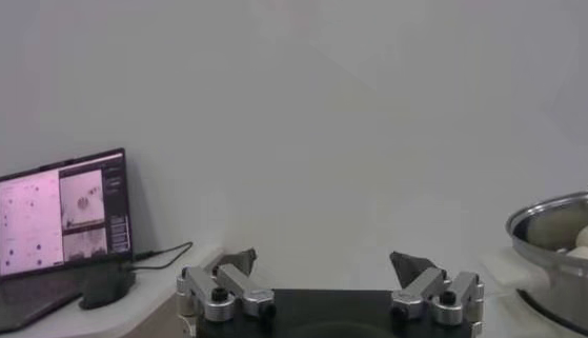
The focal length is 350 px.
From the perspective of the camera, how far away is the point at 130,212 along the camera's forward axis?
32.79 inches

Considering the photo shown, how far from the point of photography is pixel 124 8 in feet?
2.621

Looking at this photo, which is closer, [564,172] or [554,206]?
[554,206]

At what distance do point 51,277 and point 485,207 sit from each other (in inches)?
35.72

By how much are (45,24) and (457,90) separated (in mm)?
943

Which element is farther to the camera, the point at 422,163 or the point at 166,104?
the point at 166,104

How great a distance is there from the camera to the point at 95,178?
2.625 feet

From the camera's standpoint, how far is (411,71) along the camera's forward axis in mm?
668

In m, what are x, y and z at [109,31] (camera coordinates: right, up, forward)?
(-0.422, 0.315, 0.811)

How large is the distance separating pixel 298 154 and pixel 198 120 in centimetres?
23.8

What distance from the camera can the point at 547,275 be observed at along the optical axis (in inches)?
12.67

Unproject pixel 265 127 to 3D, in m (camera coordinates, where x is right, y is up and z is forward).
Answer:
(-0.060, 0.087, 0.745)

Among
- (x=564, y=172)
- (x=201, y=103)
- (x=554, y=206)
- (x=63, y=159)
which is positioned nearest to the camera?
(x=554, y=206)

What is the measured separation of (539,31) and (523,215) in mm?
381

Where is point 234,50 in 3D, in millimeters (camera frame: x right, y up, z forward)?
(-128, 254, 749)

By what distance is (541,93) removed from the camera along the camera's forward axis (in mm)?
615

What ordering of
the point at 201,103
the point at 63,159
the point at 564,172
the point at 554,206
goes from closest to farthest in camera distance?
the point at 554,206, the point at 564,172, the point at 201,103, the point at 63,159

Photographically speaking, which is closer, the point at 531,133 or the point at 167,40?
the point at 531,133

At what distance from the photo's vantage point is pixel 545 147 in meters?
0.620

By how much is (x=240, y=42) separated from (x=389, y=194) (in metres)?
0.447

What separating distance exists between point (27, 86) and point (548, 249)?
3.697 ft

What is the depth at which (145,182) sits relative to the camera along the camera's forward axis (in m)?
0.819

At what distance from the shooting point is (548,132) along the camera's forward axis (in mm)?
616
